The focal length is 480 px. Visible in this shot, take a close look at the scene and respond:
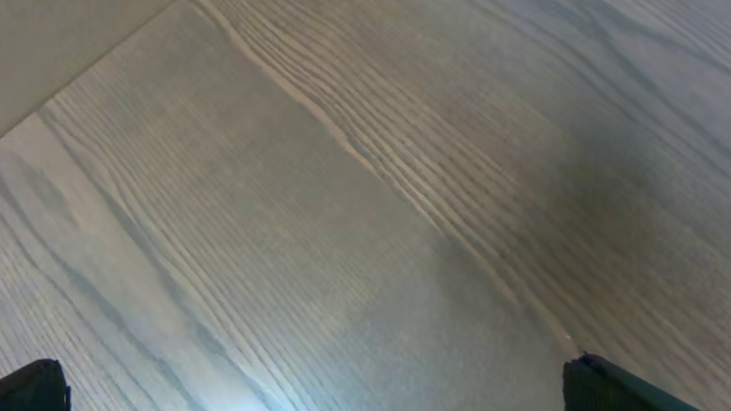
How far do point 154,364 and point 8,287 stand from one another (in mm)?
159

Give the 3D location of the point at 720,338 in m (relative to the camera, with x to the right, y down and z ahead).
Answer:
(0.261, 0.099, 0.364)

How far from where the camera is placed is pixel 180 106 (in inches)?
17.77

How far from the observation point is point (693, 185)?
0.404 meters

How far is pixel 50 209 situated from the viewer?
0.421 metres

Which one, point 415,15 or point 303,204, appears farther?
point 415,15

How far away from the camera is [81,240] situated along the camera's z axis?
0.409m

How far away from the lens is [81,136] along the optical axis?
445mm

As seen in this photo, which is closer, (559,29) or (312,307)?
(312,307)

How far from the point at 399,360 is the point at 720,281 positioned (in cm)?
25.3

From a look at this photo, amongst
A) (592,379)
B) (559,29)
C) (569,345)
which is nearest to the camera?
(592,379)

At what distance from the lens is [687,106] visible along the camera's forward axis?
0.429 m

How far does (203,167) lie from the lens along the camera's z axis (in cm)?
42.8

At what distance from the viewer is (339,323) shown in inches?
14.84

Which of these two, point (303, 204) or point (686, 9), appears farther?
point (686, 9)

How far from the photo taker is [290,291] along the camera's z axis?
387 mm

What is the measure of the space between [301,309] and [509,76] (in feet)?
0.919

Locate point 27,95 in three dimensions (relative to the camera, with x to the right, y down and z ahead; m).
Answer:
(-0.334, -0.108, 0.445)

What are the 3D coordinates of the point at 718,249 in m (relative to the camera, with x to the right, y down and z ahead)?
(0.275, 0.034, 0.386)

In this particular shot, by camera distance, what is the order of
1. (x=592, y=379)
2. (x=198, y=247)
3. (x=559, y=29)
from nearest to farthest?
1. (x=592, y=379)
2. (x=198, y=247)
3. (x=559, y=29)

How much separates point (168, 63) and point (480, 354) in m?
0.398

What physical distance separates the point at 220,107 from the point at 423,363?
29.5 cm

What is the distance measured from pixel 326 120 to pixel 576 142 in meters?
0.220
